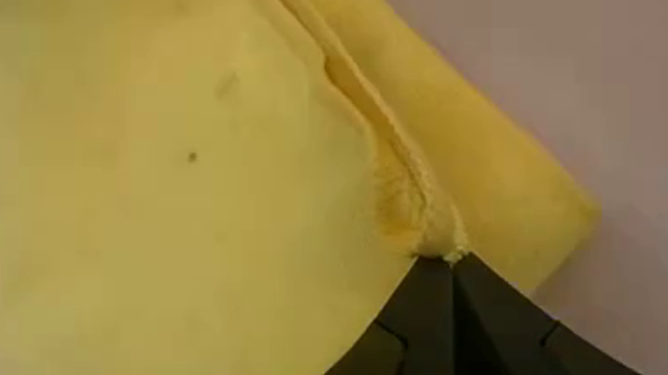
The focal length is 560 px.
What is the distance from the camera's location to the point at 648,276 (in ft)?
0.400

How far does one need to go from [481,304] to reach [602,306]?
0.204ft

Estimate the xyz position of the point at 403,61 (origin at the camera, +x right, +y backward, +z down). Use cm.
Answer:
(1.9, -15.3, -3.4)

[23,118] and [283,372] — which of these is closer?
[283,372]

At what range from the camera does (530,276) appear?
12.8 centimetres

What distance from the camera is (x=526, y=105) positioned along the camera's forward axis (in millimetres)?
140

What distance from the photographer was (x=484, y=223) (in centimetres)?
13.4

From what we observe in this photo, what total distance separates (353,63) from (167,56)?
6.4 centimetres

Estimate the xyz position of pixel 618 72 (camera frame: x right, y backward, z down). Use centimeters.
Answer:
(7.1, -13.2, -2.9)

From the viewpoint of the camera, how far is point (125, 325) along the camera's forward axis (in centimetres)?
17.5

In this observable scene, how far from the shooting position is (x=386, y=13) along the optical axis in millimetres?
159

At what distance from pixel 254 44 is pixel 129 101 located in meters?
0.046

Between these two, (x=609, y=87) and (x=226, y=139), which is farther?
(x=226, y=139)

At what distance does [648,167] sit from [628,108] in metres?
0.015

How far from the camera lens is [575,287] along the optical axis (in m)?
0.128

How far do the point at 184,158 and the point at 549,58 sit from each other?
10.8cm

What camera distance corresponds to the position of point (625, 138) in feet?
0.422

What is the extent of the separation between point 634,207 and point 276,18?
0.112m

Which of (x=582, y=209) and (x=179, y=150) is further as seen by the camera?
(x=179, y=150)

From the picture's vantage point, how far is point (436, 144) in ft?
0.470

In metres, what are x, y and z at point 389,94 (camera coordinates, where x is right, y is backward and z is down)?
(0.015, -0.151, -0.025)
